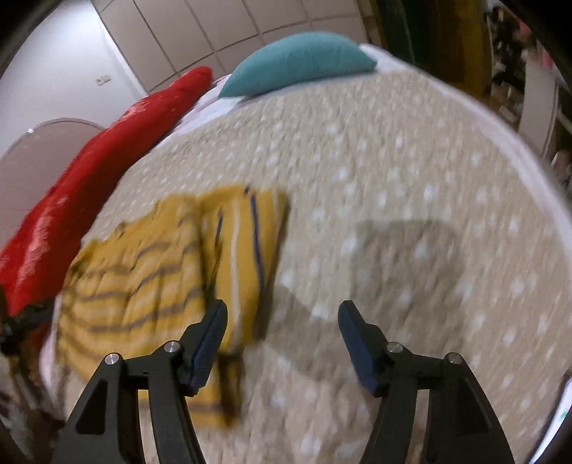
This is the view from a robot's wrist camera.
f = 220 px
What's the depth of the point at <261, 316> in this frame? approx. 16.7cm
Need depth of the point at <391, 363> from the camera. approx. 6.6cm
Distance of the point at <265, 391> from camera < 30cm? yes
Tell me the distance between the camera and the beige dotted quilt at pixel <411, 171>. approx. 19.1cm
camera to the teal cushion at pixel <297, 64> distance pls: approx. 41.3cm
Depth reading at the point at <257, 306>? approx. 17.2cm
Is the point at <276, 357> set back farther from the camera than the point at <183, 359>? yes
